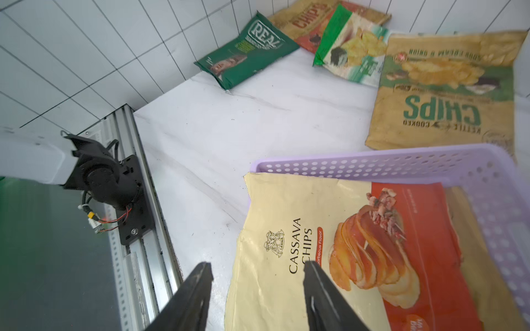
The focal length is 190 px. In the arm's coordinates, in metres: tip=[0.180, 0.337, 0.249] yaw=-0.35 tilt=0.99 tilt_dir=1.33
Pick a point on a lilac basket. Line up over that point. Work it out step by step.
Lilac basket: pixel (477, 167)
Where the gripper would land: (280, 276)
Offset right in the picture ≈ 0.284 m
Offset up in the picture ≈ 0.127 m
Picture right, in the arm's axes = (cos(yaw), sin(yaw)) = (cos(-0.35), sin(-0.35)) = (0.939, -0.343)
Picture up, in the arm's axes = (-sin(yaw), cos(yaw)) = (0.343, 0.939)
Move = offset right * picture right + offset up * picture up = 0.284 * (0.939, -0.343) + 0.127 * (0.343, 0.939) = (0.310, 0.022) m
Target = tip + move = (0.180, 0.337) + (0.310, 0.022) = (0.490, 0.359) m
Length of the move = sqrt(0.310^2 + 0.022^2) = 0.311 m
Already lined up (within 0.02 m)? 0.311 >= 0.02, so no
